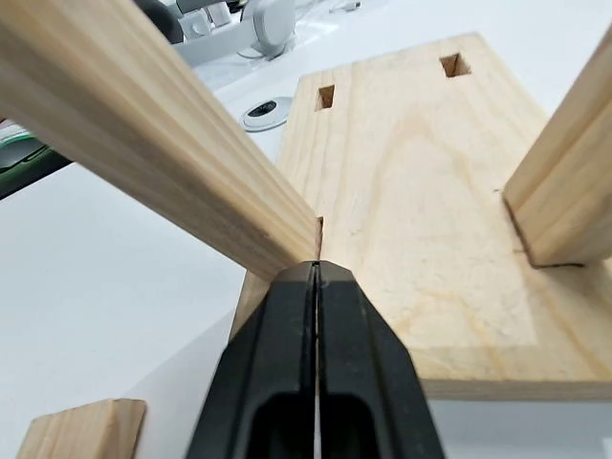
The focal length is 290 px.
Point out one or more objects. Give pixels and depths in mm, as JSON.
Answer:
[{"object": "seat board", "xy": [421, 209], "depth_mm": 113}]

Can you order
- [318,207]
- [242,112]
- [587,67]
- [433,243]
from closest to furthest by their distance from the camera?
[587,67], [433,243], [318,207], [242,112]

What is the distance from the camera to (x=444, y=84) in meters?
0.16

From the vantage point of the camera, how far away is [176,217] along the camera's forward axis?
8.0 cm

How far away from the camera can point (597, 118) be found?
0.07 m

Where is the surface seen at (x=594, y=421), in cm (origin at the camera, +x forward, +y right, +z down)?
(8.2, 8.2, 5.0)

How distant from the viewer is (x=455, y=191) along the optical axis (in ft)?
0.37

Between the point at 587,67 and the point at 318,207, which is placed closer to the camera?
the point at 587,67

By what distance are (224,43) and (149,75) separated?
0.34 m

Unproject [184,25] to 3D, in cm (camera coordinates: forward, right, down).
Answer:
(45.2, -20.0, -35.2)

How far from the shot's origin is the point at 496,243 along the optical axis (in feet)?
0.32

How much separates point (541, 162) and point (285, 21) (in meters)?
0.39

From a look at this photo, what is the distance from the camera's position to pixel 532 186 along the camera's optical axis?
0.295 feet

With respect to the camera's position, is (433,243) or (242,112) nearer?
(433,243)

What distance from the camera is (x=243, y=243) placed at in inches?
3.47

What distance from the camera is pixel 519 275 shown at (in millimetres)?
89

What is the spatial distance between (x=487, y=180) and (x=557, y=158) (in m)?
0.03

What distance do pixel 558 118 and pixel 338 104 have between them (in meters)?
0.13
